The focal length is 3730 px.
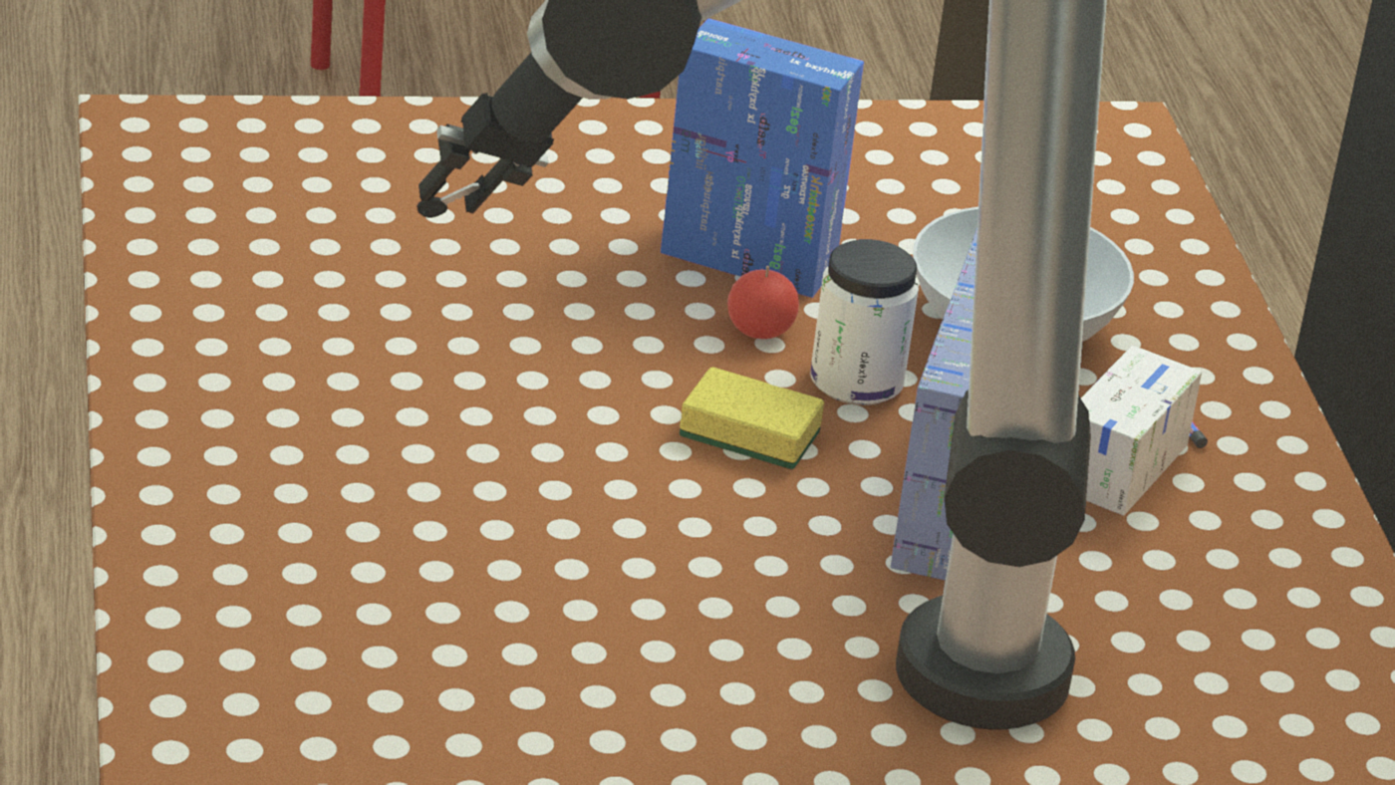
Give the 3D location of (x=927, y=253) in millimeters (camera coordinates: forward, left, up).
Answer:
(3269, -202, 122)

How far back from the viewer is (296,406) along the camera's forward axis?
3062 mm

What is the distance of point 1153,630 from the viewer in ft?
9.571

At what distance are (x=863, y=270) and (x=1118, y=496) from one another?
0.926ft

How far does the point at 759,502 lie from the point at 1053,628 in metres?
0.290

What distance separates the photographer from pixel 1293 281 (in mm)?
5039

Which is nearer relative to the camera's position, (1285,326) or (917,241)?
(917,241)

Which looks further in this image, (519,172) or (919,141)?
(919,141)

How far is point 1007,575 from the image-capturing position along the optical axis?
9.003 feet

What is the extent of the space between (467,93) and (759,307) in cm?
214.0

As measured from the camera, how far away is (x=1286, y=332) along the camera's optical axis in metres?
4.929

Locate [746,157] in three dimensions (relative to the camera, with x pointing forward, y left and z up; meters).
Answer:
(3.231, -0.043, 0.203)

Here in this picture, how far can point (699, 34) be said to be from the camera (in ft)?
10.570

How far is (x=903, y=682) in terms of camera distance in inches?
110.99

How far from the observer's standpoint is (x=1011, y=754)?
2.771 meters

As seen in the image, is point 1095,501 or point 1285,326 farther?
point 1285,326

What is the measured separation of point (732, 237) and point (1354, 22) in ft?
8.669

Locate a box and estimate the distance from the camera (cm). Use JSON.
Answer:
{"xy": [1137, 425], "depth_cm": 301.9}
